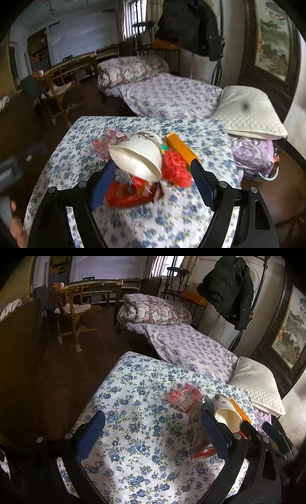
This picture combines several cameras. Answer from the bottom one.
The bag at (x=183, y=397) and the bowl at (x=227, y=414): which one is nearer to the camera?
bowl
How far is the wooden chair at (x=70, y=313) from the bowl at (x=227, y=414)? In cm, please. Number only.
127.6
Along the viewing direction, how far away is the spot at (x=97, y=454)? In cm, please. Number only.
15.5
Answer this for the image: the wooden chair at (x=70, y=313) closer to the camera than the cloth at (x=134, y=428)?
no
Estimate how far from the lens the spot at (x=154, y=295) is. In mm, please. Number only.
2264
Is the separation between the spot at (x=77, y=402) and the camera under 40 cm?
no
